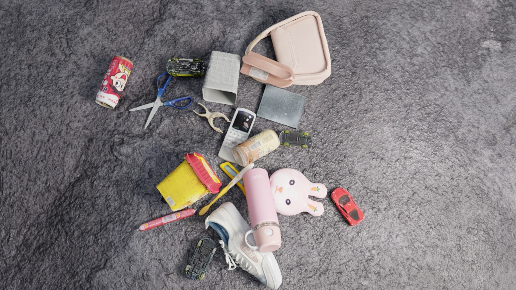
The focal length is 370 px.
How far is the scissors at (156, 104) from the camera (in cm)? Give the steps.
Opposite edges: (130, 111), (170, 75)
Real size across the view ≈ 14.5 cm
Size in the image = √((170 − 130)² + (111 − 75)²) = 54 px
Distance from the camera = focal length × real size / size in the image = 370 × 14.5 / 54 = 99.4 cm
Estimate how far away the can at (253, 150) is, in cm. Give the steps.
Opposite edges: (234, 159), (277, 135)
Real size across the view ≈ 12.8 cm
Size in the image = √((277 − 234)² + (159 − 135)²) = 49 px
Distance from the camera = focal length × real size / size in the image = 370 × 12.8 / 49 = 96.7 cm
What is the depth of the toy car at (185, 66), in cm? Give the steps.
Opposite edges: (165, 66), (204, 68)
Real size across the view ≈ 10.6 cm
Size in the image = √((204 − 165)² + (68 − 66)²) = 39 px
Distance from the camera = focal length × real size / size in the image = 370 × 10.6 / 39 = 100.6 cm
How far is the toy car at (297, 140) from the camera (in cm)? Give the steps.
Opposite edges: (278, 137), (312, 140)
Real size across the view ≈ 9.0 cm
Size in the image = √((312 − 278)² + (140 − 137)²) = 34 px
Distance from the camera = focal length × real size / size in the image = 370 × 9.0 / 34 = 97.9 cm
